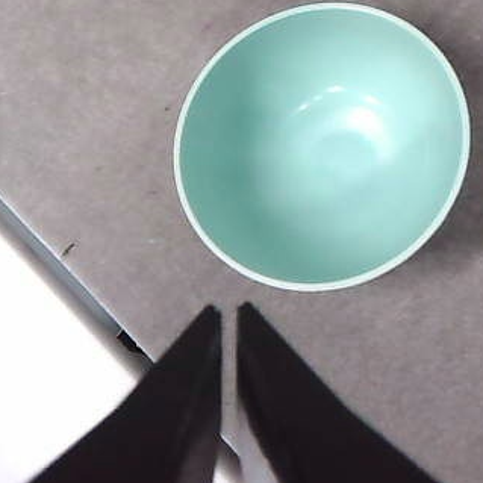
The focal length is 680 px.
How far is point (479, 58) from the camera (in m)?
0.314
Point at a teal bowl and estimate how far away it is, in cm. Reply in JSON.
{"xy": [323, 143], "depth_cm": 32.6}
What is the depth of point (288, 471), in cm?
7.4
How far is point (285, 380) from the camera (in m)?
0.092
